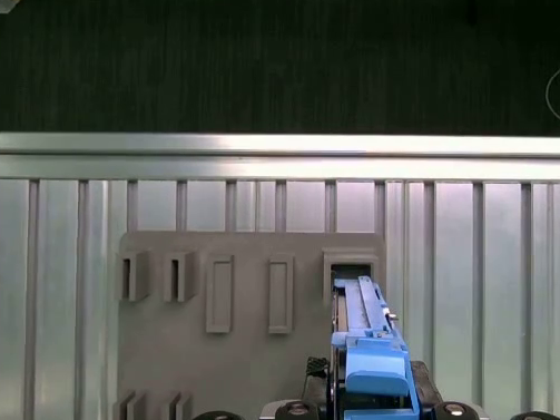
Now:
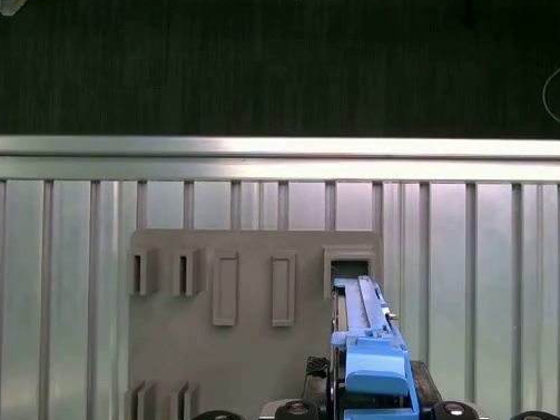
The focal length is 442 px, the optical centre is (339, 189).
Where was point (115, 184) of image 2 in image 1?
[104, 183]
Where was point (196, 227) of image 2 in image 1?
[189, 229]
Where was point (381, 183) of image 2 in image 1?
[384, 182]
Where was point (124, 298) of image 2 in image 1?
[113, 303]
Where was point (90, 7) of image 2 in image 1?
[87, 4]
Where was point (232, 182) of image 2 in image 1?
[227, 181]
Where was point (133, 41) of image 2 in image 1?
[130, 39]
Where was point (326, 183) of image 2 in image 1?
[326, 182]
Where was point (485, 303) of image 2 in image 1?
[493, 308]
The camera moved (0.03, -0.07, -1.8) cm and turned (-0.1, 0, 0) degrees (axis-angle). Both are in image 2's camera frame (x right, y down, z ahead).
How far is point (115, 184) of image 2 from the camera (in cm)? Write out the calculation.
Match in image 1: (104, 183)
Lens distortion: small
Without the rotation = (104, 183) rotated by (0.1, 0, 0) degrees = (104, 182)
Parallax in x = 104 − 115 = -11 px
Pixels from centre = 104 − 339 = -235 px
Depth = (focal length × move right − pixels from centre × move ahead) ÷ parallax = (442 × 0.03 − (-235) × (-1.8)) ÷ (-11) = (13.26 − 423) ÷ (-11) = -409.74 ÷ (-11) = 37.2 cm
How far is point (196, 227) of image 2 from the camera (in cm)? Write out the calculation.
Match in image 1: (189, 229)
Lens distortion: small
Without the rotation = (189, 229) rotated by (0.1, 0, 0) degrees = (189, 228)
Parallax in x = 189 − 196 = -7 px, too small to triangulate
Estimated depth ≈ 36.9 cm
